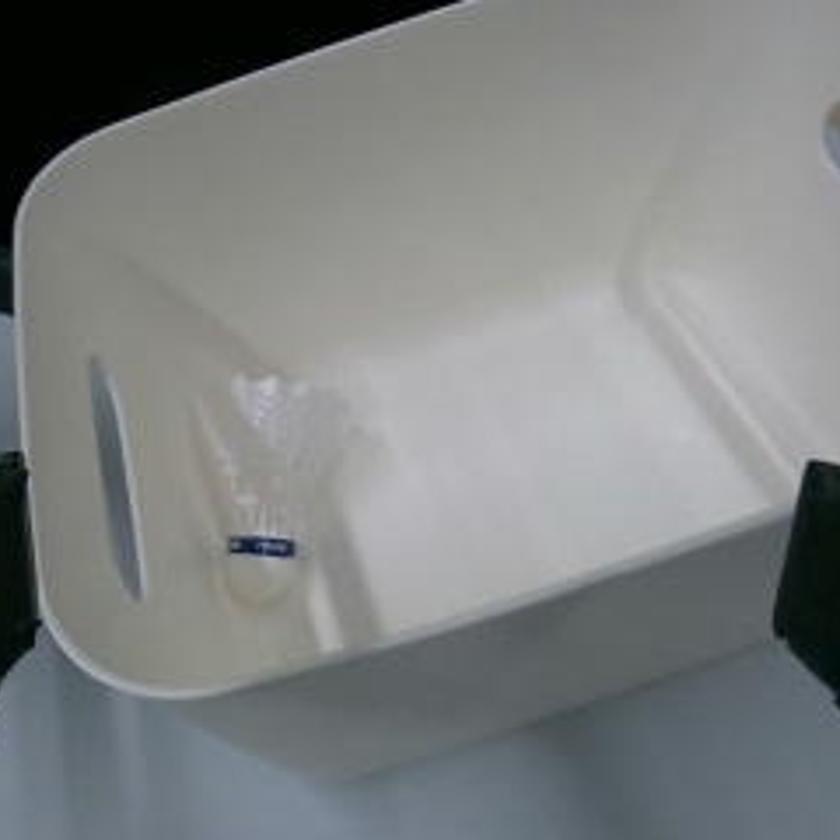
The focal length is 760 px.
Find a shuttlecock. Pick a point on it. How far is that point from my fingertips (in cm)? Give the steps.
Where the fingertips would meet: at (387, 464), depth ≈ 11.2 cm
Shuttlecock: at (274, 418), depth ≈ 30.7 cm
Ahead = object depth - fingertip depth = 30.7 - 11.2 = 19.5 cm
Right of the fingertips ≈ -3.0 cm
Down from the fingertips ≈ -0.7 cm
Total distance = √(ahead² + right² + down²) = √(19.5² + (-3.0)² + (-0.7)²) = 19.7 cm
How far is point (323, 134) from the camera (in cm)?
26.2
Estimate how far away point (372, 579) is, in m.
0.298
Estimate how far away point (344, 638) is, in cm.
28.8
